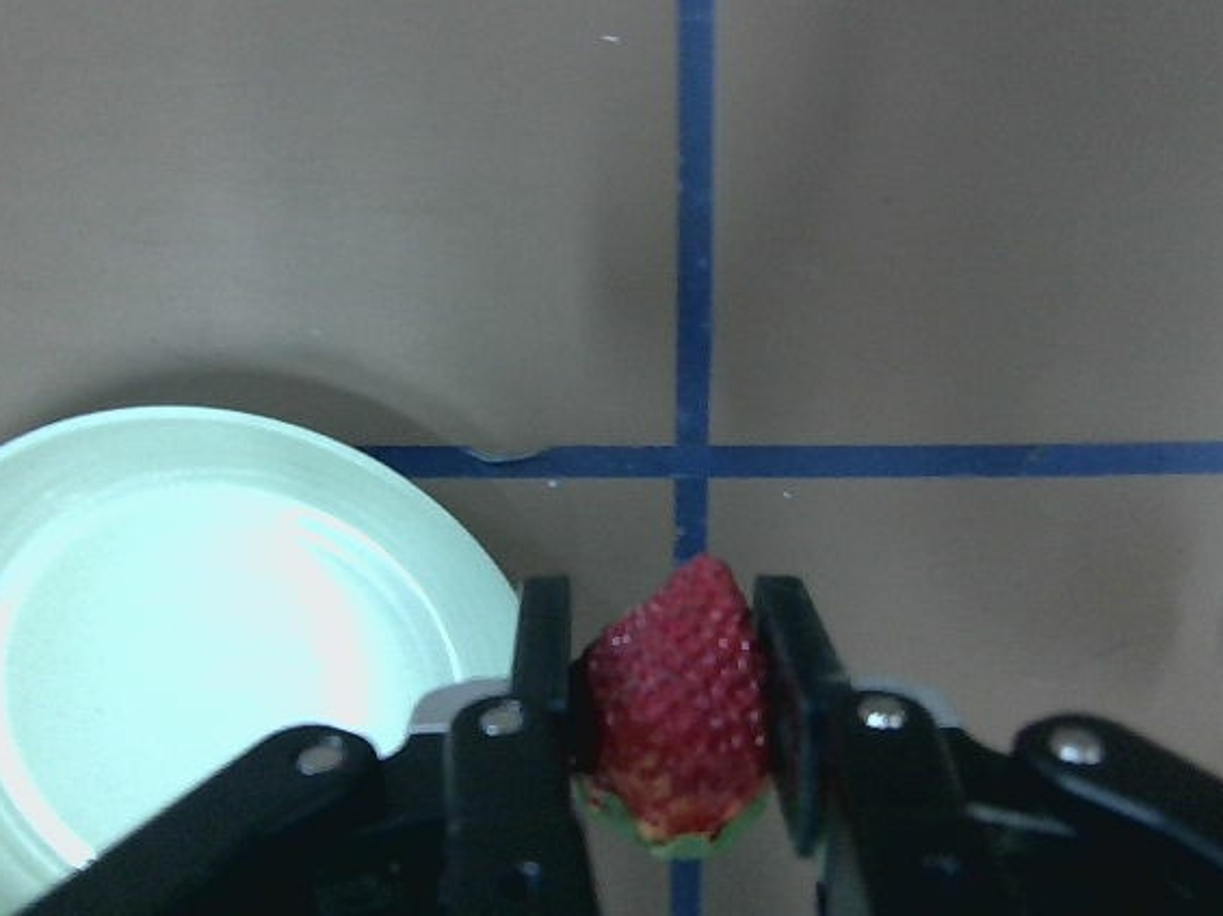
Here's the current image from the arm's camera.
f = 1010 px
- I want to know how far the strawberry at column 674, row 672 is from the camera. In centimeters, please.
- about 13.6 centimeters
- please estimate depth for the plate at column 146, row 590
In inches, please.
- about 11.4 inches
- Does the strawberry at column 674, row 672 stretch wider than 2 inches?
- nope
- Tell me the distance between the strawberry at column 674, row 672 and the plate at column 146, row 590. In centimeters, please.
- about 20.8 centimeters
